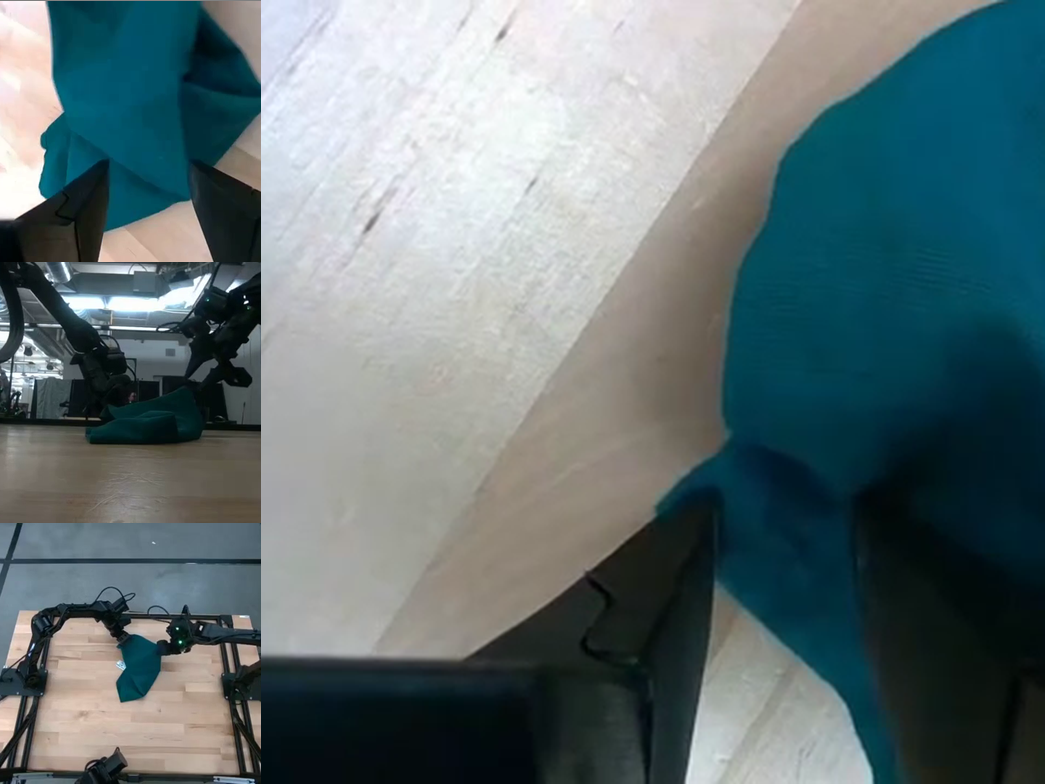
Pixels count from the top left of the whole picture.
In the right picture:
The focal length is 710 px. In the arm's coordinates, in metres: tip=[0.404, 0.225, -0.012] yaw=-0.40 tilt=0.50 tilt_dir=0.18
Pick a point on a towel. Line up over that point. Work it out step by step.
Towel: pixel (777, 571)
Spot straight below the gripper: (778, 522)
Error right in the image ≈ -0.005 m
Error up in the image ≈ -0.004 m
Image right, in the arm's axes = (cos(yaw), sin(yaw)) = (cos(-0.40), sin(-0.40)) = (0.921, -0.389)
Image up, in the arm's axes = (-sin(yaw), cos(yaw)) = (0.389, 0.921)
Move = error right * image right + error up * image up = -0.005 * (0.921, -0.389) + (-0.004) * (0.389, 0.921) = (-0.006, -0.002) m
Target = tip + move = (0.404, 0.225) + (-0.006, -0.002) = (0.398, 0.223) m
Distance to move = sqrt((-0.006)^2 + (-0.002)^2) = 0.006 m
Lined up to begin with (within 0.02 m)? 0.006 < 0.02, so yes
